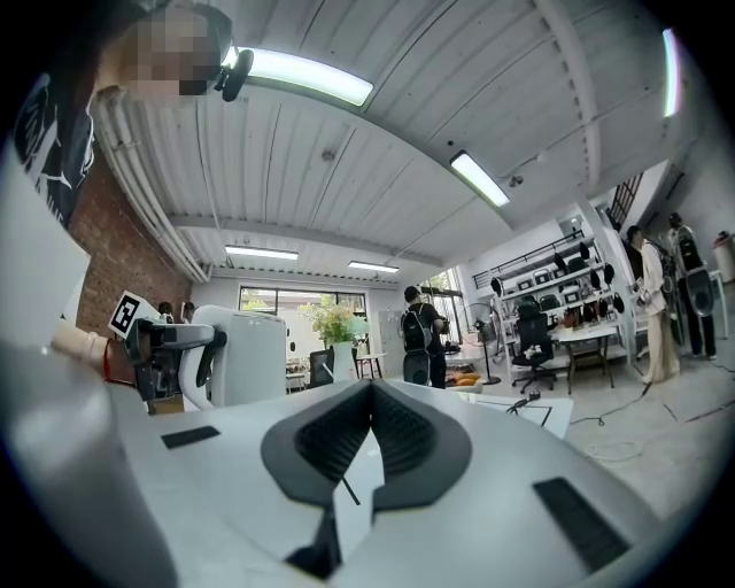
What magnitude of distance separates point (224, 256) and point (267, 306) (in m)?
1.554

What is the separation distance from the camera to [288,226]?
2.549 metres

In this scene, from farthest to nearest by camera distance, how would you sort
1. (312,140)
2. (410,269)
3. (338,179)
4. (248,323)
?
1. (410,269)
2. (338,179)
3. (312,140)
4. (248,323)

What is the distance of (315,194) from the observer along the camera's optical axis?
2.043 m

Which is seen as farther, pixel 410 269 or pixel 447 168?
pixel 410 269

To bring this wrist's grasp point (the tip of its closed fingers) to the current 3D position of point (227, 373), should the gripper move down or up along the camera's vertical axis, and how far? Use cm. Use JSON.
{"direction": "down", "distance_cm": 6.6}

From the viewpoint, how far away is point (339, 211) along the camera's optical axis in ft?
7.923

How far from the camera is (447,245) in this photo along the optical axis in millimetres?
3540

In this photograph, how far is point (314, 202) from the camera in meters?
2.175

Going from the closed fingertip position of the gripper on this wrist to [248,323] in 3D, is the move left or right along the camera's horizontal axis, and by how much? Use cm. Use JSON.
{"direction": "left", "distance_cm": 19.2}

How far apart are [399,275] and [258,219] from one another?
3.701 meters

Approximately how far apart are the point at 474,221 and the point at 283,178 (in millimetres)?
3072

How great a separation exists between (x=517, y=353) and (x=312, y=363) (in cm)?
291.6

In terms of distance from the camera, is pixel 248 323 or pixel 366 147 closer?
pixel 248 323

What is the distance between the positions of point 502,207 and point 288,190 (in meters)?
3.363

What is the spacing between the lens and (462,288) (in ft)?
19.283

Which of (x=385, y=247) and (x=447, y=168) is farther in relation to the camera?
(x=385, y=247)

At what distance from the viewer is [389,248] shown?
11.543 ft

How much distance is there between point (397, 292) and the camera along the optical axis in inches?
213.98

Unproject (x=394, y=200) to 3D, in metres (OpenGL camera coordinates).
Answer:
(0.345, 1.334, -2.293)

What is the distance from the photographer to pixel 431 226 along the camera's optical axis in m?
2.930

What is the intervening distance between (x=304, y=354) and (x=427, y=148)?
467.2cm

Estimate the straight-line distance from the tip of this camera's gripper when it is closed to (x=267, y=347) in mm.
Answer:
229

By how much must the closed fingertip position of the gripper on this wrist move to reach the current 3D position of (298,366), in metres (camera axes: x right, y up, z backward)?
(-1.779, -1.764, -3.802)

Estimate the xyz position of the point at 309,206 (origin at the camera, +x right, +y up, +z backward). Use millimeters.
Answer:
(-859, 1234, -2220)

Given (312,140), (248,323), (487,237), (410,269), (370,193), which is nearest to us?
(248,323)

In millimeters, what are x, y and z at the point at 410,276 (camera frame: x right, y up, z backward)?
(1172, 504, -4955)
